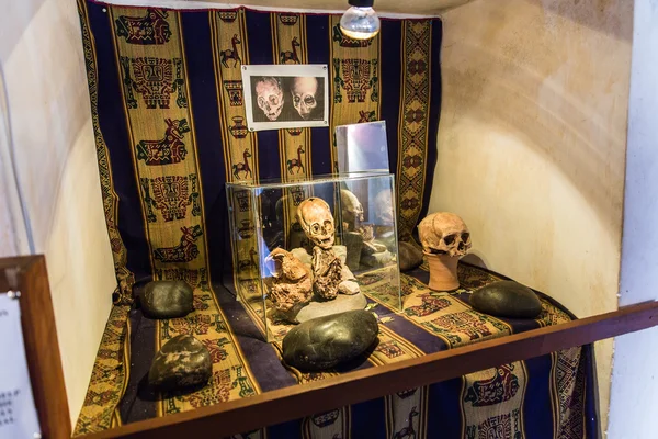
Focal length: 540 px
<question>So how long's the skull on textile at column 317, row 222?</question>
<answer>0.17m</answer>
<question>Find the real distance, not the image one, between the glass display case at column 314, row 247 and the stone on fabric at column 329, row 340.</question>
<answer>0.36m</answer>
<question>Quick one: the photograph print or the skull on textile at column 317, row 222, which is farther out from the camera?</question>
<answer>The photograph print</answer>
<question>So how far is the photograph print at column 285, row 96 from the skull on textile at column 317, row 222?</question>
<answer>0.59m</answer>
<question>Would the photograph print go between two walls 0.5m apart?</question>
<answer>Yes</answer>
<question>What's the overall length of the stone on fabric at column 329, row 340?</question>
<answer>0.26m</answer>
